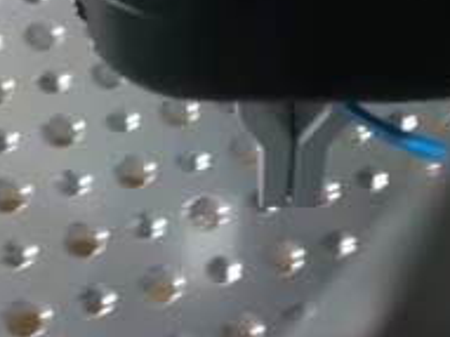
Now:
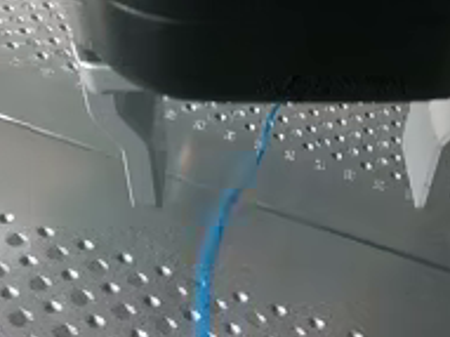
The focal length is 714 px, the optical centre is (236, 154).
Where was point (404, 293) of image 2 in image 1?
out of view
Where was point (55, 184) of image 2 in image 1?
out of view
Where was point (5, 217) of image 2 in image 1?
out of view
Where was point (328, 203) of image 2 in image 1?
out of view
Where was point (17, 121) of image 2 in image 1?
out of view
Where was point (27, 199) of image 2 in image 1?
out of view
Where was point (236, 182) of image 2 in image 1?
out of view
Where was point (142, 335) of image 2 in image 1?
out of view
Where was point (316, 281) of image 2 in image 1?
out of view
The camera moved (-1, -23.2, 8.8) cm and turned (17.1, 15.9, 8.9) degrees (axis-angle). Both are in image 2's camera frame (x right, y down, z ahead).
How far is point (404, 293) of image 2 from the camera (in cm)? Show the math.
Match in image 1: out of view, so can't triangulate
Depth by eye ≈ 38.2 cm
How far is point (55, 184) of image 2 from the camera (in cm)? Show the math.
Match in image 1: out of view, so can't triangulate
Depth by eye ≈ 37.2 cm
